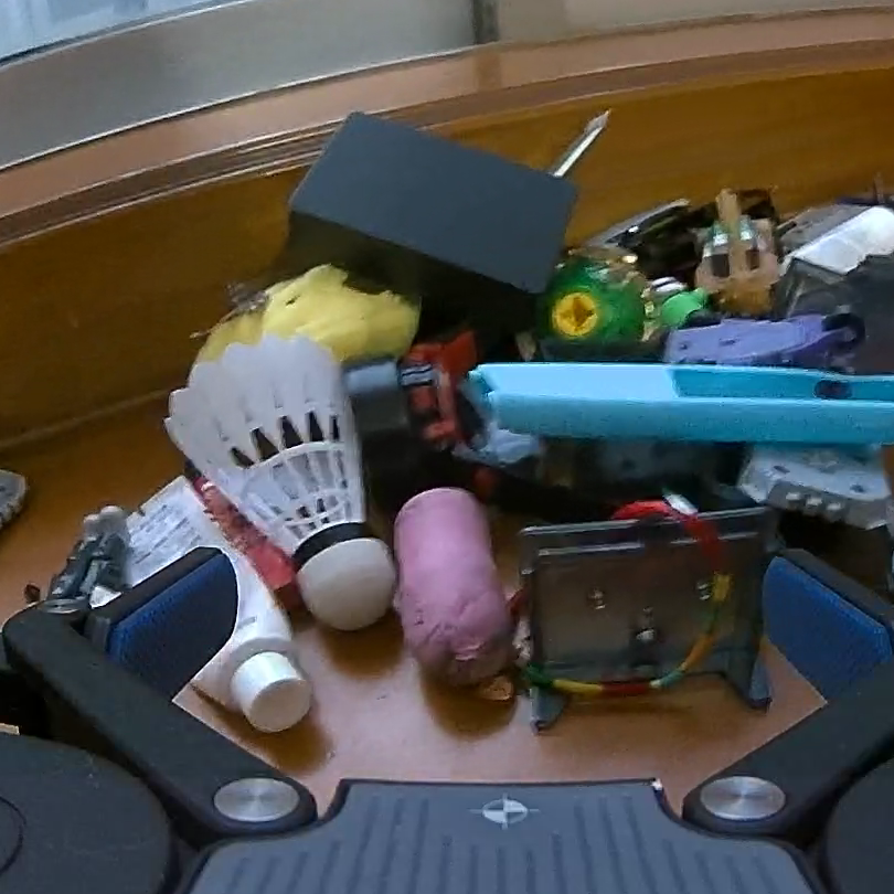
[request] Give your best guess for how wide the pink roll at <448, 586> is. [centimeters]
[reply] About 2.8 cm.
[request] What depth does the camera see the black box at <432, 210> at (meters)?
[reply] About 0.287 m.
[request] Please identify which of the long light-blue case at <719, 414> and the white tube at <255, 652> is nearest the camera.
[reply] The white tube.
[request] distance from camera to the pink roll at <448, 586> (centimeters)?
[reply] About 20.8 cm.
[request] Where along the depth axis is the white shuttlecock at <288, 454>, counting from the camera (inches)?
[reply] About 9.3 in.
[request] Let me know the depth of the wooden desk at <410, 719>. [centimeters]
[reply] About 20.2 cm.
